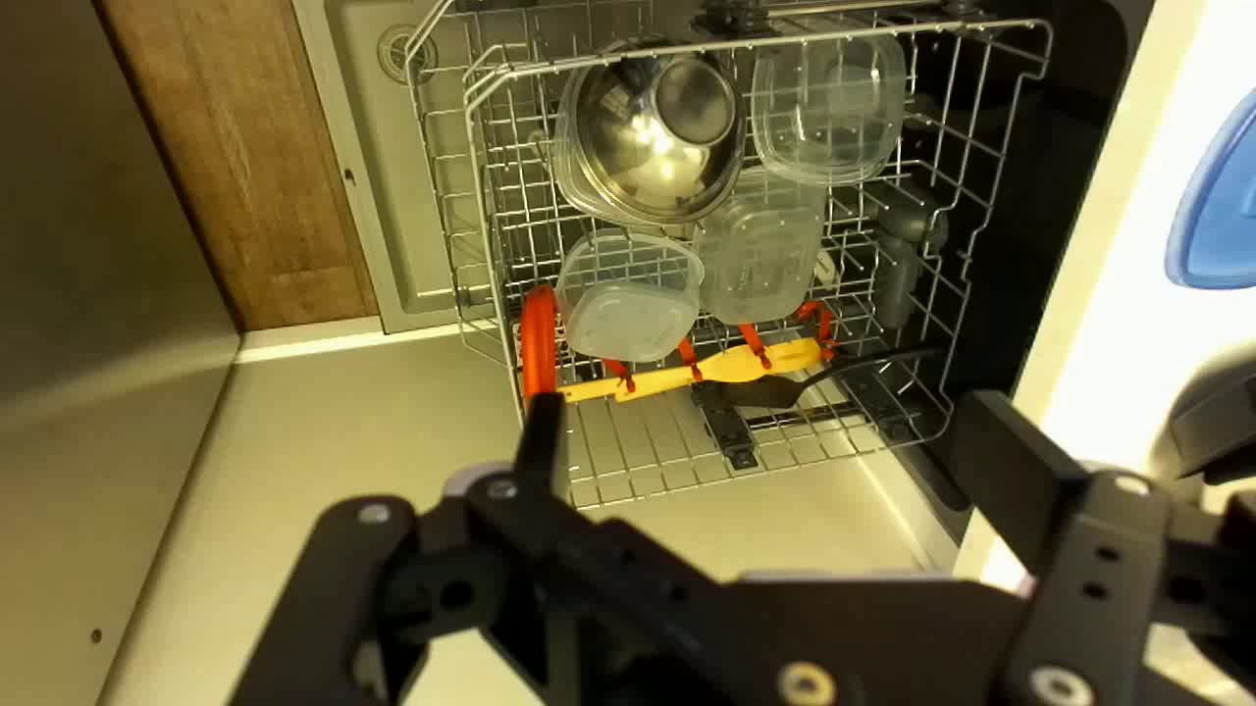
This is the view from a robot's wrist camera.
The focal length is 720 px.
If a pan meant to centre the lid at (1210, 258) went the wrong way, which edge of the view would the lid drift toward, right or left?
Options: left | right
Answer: right
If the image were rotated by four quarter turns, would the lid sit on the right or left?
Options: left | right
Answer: right
